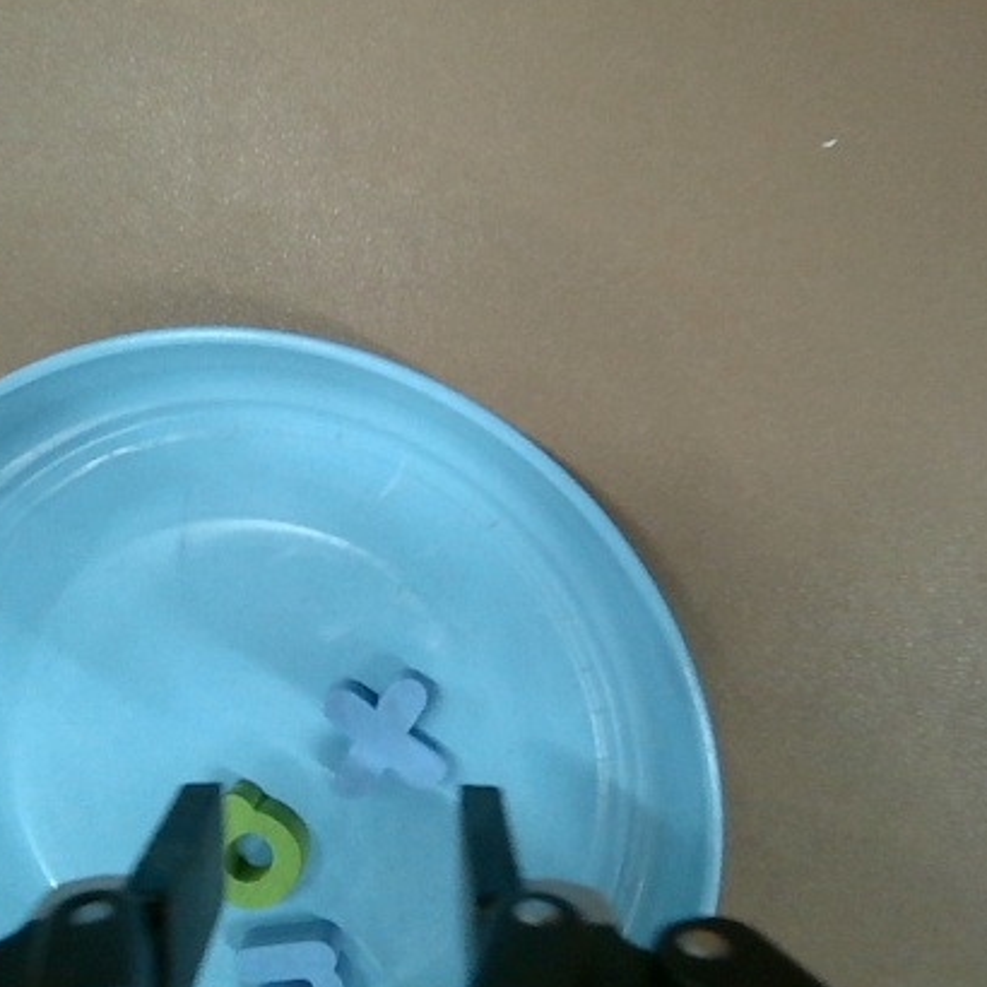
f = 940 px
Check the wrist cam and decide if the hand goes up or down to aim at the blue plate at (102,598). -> Up.
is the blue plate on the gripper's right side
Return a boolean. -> False
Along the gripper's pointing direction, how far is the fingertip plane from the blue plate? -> 2.0 inches.
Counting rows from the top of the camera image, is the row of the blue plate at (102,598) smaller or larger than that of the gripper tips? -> Smaller.
